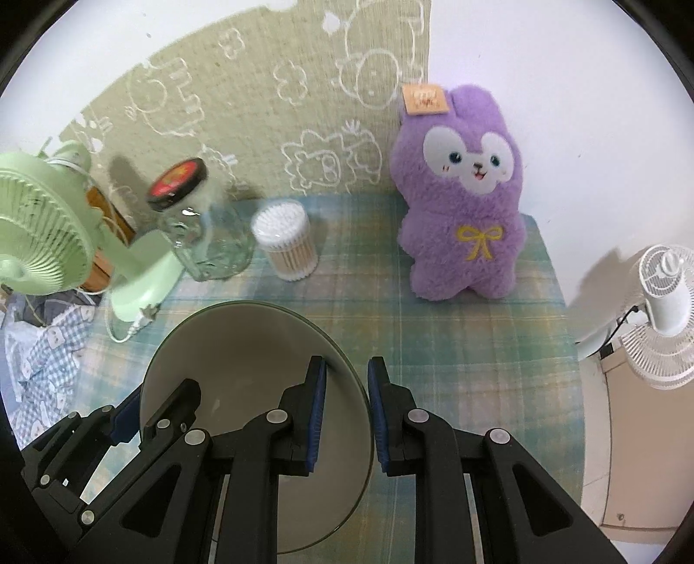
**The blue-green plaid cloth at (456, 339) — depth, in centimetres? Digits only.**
24.4

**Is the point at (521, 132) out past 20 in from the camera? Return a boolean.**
False

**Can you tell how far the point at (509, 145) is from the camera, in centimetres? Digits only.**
18.9

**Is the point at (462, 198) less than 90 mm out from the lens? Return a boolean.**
False

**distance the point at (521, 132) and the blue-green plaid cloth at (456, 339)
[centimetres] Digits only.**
26.2

